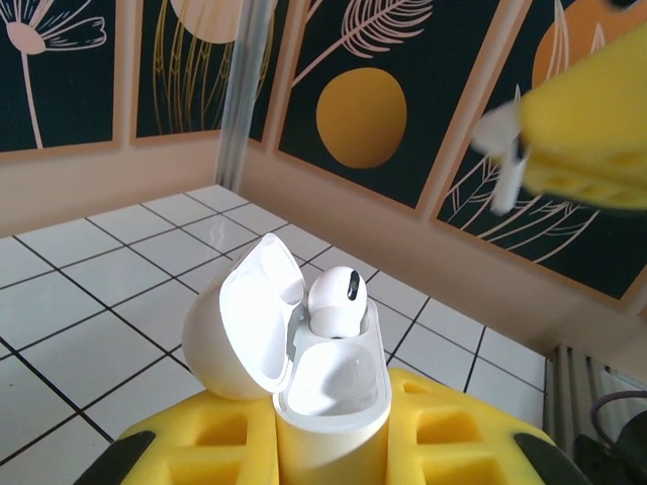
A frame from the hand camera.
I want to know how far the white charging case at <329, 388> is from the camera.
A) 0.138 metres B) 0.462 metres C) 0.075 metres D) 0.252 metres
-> C
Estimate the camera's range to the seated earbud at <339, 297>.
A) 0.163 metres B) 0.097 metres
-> B
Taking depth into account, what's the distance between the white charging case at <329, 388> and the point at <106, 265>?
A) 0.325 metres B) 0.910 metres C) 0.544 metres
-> C
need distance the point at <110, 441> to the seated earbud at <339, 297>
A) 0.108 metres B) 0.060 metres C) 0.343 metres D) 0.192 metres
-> C
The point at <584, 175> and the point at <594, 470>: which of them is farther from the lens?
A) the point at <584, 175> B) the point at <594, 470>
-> B
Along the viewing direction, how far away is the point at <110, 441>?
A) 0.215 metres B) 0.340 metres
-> B
